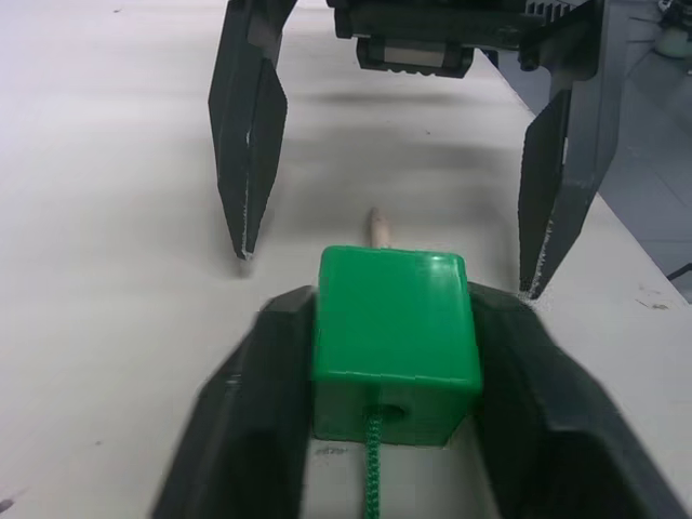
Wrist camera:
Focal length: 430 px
From the image, the width of the dark green block is estimated at 1.1 in.
